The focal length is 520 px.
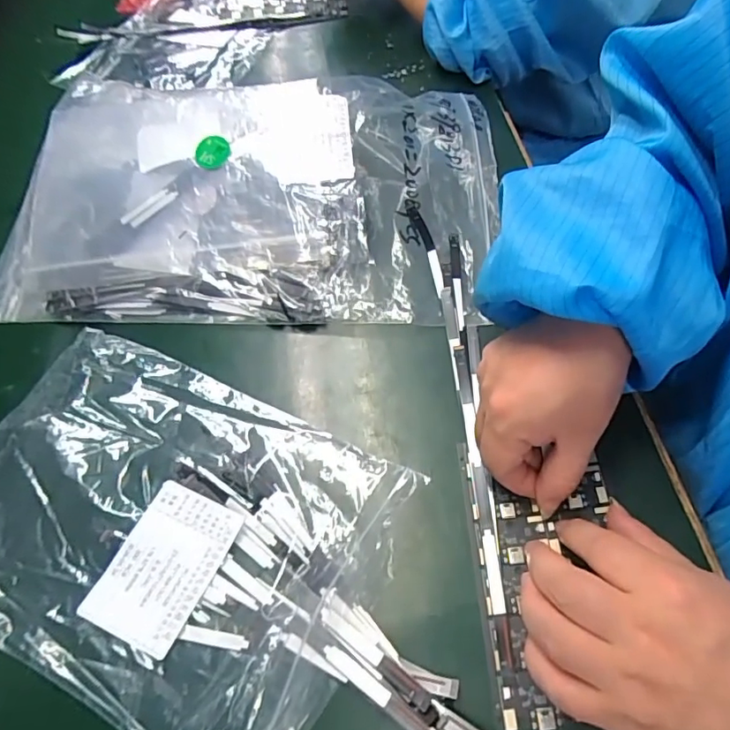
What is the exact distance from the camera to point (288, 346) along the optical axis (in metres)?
0.35

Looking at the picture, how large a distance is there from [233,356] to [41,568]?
143mm

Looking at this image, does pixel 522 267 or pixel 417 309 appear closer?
pixel 522 267

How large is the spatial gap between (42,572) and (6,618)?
2.2 cm

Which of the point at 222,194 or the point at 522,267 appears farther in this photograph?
the point at 222,194

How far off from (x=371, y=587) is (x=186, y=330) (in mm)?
201

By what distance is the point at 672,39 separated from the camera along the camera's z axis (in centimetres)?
20.2

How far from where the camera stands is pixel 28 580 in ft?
0.97

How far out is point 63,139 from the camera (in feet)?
1.35

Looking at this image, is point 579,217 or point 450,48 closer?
point 579,217

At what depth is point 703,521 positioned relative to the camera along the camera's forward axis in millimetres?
252

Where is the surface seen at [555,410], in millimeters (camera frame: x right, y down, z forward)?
(88, 20, 228)

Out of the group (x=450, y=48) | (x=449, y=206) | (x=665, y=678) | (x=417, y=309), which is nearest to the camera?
(x=665, y=678)

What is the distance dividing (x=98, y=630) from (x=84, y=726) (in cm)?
3.8

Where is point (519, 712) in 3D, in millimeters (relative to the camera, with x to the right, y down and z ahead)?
(70, 153, 229)

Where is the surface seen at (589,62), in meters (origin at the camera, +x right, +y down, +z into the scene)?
(0.212, -0.286, 0.448)

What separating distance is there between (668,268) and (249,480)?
0.778 ft

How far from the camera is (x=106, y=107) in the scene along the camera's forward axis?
0.42 meters

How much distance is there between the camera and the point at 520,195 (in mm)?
242

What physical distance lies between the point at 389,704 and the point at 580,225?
22.5cm

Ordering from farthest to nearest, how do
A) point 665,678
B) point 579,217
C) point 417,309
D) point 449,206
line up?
point 449,206 > point 417,309 > point 579,217 > point 665,678

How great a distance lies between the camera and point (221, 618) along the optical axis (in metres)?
0.27

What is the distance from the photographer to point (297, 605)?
26.4cm
